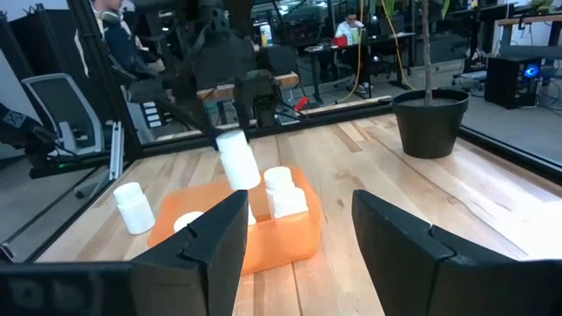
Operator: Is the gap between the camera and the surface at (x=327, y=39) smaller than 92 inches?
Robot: no
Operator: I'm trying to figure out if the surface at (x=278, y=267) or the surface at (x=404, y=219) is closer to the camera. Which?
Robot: the surface at (x=404, y=219)
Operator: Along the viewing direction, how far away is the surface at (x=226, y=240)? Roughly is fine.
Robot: 3 inches
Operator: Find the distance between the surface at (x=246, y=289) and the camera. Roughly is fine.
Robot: 12 inches
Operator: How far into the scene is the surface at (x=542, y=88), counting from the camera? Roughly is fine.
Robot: 114 inches
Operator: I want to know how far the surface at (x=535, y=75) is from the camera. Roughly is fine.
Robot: 103 inches
